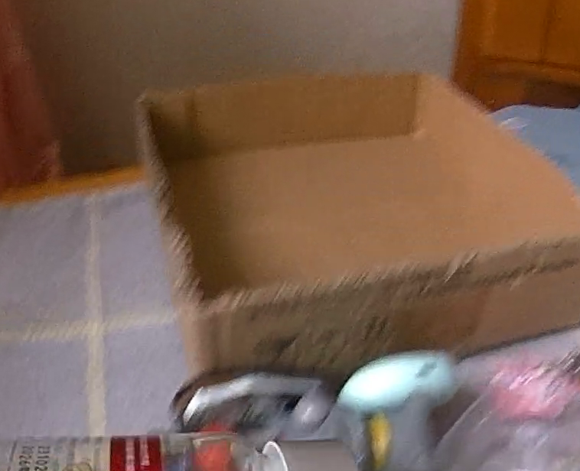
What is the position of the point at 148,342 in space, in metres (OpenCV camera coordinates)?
(-0.079, 0.059, 0.308)

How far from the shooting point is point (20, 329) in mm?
304

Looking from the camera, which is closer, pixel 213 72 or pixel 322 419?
pixel 322 419

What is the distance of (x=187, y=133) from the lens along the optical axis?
1.433 feet

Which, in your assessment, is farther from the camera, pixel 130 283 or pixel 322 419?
pixel 130 283

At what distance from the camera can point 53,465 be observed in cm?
10.4

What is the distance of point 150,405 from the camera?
0.273 meters

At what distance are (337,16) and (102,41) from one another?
0.392m

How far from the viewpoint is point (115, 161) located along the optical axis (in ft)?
3.230

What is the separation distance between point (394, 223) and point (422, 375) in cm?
16.7

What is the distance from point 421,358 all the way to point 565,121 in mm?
755

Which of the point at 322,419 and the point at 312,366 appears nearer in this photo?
the point at 322,419

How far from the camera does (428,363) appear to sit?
24.4 cm

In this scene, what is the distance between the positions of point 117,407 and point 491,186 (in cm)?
30.8

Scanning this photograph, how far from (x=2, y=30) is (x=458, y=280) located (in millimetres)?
628

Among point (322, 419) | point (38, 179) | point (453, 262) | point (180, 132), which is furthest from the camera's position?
point (38, 179)

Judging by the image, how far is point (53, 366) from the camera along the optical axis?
286 millimetres

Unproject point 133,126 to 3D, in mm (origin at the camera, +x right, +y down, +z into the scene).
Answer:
(-263, -195, 953)

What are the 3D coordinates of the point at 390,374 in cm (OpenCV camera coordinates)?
(4.5, 5.8, 24.0)

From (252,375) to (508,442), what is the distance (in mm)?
140

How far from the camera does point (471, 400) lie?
0.288 metres

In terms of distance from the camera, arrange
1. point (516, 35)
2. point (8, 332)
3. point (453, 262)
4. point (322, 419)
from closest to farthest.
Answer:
1. point (322, 419)
2. point (453, 262)
3. point (8, 332)
4. point (516, 35)

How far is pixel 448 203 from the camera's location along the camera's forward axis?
16.37 inches
